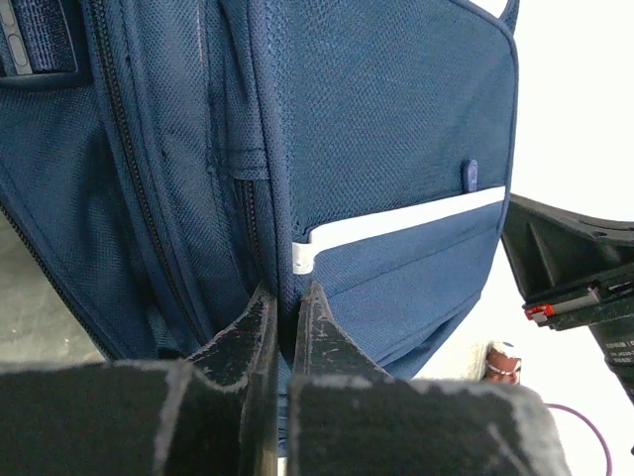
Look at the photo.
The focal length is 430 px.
<question>Distance from camera to the spot at pixel <585, 120>: does it exceed 800 millimetres?</question>
<answer>No.</answer>
<question>Give me the range from the camera to the bag at <370, 130>. In mm, please.</question>
<answer>155</answer>
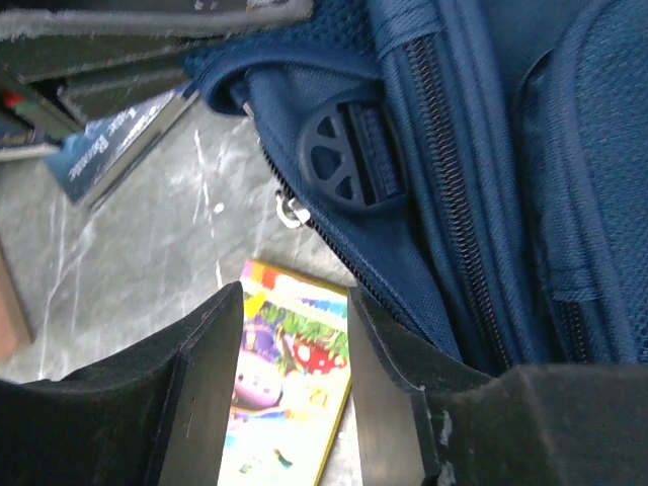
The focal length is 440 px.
<question>Distance from camera to the spot at pixel <256, 23>: does it exceed 300 millimetres?</question>
<answer>No.</answer>
<question>Give me the range from the camera to the colourful yellow box at <289, 395>. In mm, please.</question>
<answer>274</answer>
